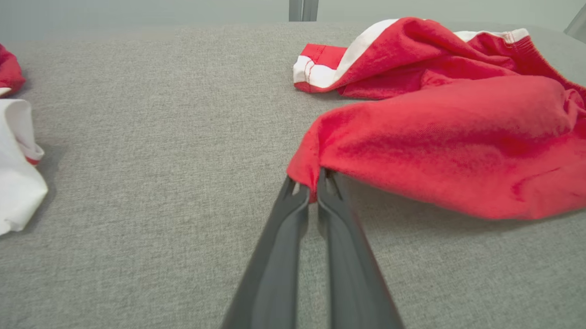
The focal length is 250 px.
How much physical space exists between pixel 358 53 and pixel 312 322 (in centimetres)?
18.6

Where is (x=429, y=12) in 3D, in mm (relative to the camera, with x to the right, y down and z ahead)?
(392, -436, 655)

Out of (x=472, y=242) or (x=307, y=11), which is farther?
(x=307, y=11)

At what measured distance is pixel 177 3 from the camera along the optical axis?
54.1cm

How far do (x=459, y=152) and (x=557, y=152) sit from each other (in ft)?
0.359

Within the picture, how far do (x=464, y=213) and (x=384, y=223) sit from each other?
0.189ft

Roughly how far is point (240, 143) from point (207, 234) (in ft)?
0.227

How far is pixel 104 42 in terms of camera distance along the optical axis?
277mm

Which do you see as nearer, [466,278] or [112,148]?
[466,278]

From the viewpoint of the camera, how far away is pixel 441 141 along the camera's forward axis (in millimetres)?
131

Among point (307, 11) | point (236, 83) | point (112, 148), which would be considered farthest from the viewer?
point (307, 11)

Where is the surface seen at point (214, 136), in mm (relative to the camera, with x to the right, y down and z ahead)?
(-59, -21, 188)

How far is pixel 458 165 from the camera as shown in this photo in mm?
138

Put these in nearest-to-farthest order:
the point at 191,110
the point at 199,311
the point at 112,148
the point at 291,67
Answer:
1. the point at 199,311
2. the point at 112,148
3. the point at 191,110
4. the point at 291,67

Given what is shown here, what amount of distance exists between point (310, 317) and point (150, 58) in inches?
10.71

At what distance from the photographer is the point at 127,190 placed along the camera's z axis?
160 mm

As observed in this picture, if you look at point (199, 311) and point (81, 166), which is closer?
point (199, 311)

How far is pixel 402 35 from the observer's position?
0.186 meters

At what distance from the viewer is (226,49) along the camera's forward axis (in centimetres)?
26.9

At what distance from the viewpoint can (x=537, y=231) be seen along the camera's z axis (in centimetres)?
15.9

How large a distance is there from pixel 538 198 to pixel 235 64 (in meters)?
0.276

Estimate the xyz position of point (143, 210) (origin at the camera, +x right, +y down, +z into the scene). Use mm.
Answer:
(-90, 27, 153)

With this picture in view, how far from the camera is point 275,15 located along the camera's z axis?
59.6 cm
